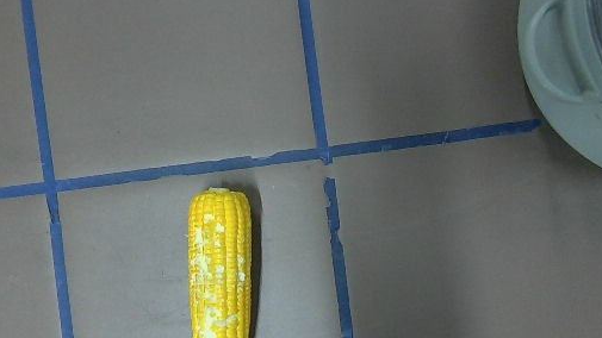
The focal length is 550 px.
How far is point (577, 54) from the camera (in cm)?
34.8
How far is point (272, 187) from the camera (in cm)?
47.2
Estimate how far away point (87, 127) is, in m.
0.48
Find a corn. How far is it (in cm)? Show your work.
Location: (219, 211)
Endpoints: (190, 302), (249, 302)
Size in pixels = 249 − 190 = 59 px
Real size ≈ 4.7 cm
Distance from the camera = focal length × real size / size in pixels = 550 × 4.7 / 59 = 43.8 cm
